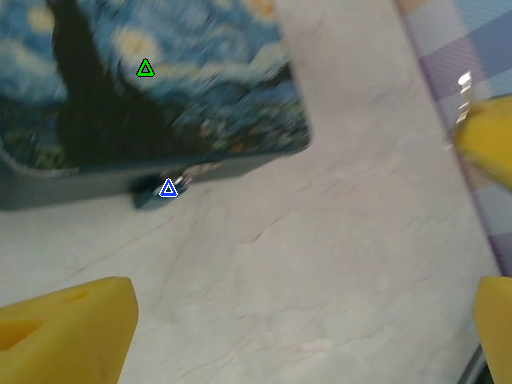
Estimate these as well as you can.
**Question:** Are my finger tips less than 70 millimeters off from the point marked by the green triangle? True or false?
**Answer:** False.

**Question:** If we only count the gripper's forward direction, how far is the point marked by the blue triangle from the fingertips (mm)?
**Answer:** Roughly 121 millimeters.

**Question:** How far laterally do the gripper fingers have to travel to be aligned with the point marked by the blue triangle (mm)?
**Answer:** 78 millimeters to the left.

